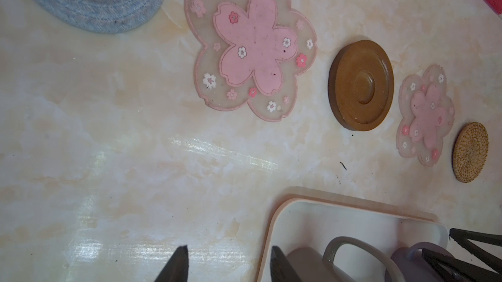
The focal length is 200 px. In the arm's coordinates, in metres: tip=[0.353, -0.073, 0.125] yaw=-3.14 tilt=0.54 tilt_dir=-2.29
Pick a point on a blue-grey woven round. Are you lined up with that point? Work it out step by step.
Blue-grey woven round: at (105, 0)
Where the gripper would land: (188, 188)
Gap right in the picture ≈ -0.064 m
Gap up in the picture ≈ 0.152 m
Picture right, in the arm's axes = (cos(yaw), sin(yaw)) = (cos(-3.14), sin(-3.14)) = (-1.000, -0.002)
Picture up, in the arm's axes = (-sin(yaw), cos(yaw)) = (0.002, -1.000)
Move = gap right × picture right + gap up × picture up = -0.064 × (-1.000, -0.002) + 0.152 × (0.002, -1.000) = (0.064, -0.152) m
Target = tip + move = (0.353, -0.073) + (0.064, -0.152) = (0.417, -0.225) m
Length of the move = √(0.064² + (-0.152)²) = 0.165 m
Lined up (within 0.02 m)? 0.165 ≥ 0.02, so no
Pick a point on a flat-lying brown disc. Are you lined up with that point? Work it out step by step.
Flat-lying brown disc: at (360, 80)
Where the gripper would land: (188, 188)
Gap right in the picture ≈ 0.226 m
Gap up in the picture ≈ 0.113 m
Picture right, in the arm's axes = (cos(yaw), sin(yaw)) = (cos(-3.14), sin(-3.14)) = (-1.000, -0.002)
Picture up, in the arm's axes = (-sin(yaw), cos(yaw)) = (0.002, -1.000)
Move = gap right × picture right + gap up × picture up = 0.226 × (-1.000, -0.002) + 0.113 × (0.002, -1.000) = (-0.226, -0.113) m
Target = tip + move = (0.353, -0.073) + (-0.226, -0.113) = (0.127, -0.186) m
Length of the move = √((-0.226)² + (-0.113)²) = 0.253 m
Lined up (within 0.02 m)? 0.253 ≥ 0.02, so no
